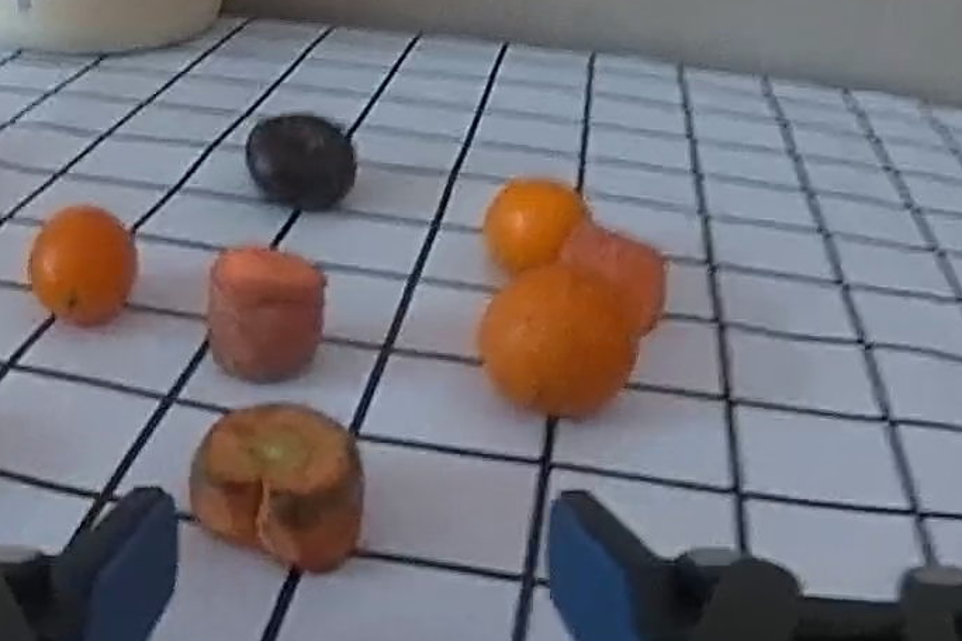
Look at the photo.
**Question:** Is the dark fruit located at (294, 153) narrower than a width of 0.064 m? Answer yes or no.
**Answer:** yes

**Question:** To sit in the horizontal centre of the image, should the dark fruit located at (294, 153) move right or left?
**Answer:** right

